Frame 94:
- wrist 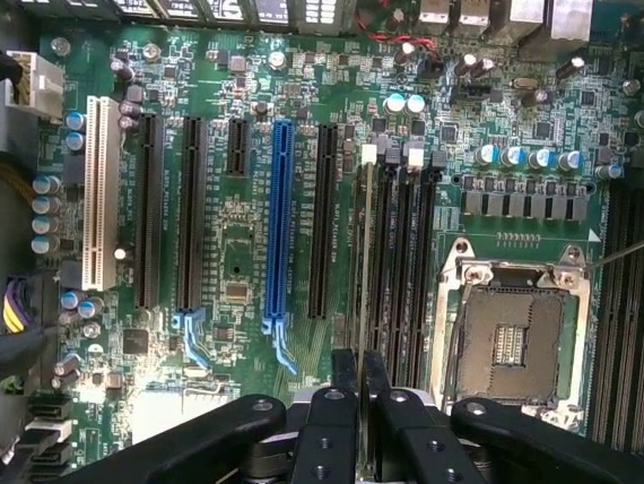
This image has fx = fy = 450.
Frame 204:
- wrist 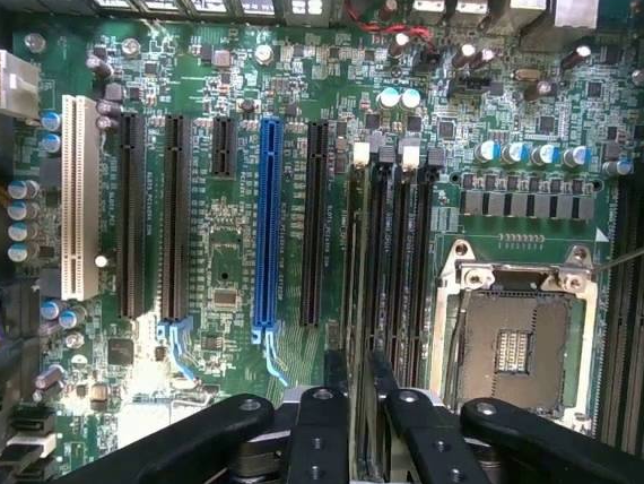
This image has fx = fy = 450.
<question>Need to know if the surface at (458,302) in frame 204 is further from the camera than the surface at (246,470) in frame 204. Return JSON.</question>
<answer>{"result": true}</answer>
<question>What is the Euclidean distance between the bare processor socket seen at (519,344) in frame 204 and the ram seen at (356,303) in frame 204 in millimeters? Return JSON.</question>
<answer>{"result_mm": 79}</answer>
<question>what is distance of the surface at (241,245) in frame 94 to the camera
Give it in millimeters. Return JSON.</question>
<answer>{"result_mm": 211}</answer>
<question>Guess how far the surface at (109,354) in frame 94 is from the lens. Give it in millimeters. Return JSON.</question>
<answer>{"result_mm": 212}</answer>
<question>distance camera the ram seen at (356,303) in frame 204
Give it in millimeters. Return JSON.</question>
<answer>{"result_mm": 202}</answer>
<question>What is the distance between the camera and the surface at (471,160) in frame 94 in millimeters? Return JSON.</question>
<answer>{"result_mm": 212}</answer>
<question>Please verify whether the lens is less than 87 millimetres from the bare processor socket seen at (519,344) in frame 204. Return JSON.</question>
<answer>{"result": false}</answer>
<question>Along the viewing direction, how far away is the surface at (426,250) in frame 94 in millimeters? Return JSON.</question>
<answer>{"result_mm": 211}</answer>
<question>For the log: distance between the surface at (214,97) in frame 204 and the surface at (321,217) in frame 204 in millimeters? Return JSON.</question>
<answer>{"result_mm": 71}</answer>
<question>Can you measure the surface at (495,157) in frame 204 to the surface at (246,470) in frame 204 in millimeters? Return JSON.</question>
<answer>{"result_mm": 165}</answer>
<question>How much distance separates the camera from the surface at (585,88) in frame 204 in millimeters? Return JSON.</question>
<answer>{"result_mm": 199}</answer>
